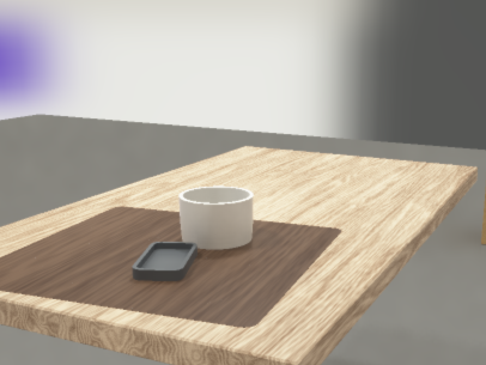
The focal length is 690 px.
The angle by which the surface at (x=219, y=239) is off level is 86°.
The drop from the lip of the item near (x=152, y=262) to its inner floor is 8 mm.
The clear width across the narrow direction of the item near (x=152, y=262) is 48 mm.
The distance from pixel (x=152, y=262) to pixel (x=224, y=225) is 103 mm.
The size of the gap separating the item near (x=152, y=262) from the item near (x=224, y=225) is 15 mm.
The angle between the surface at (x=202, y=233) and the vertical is 3°.
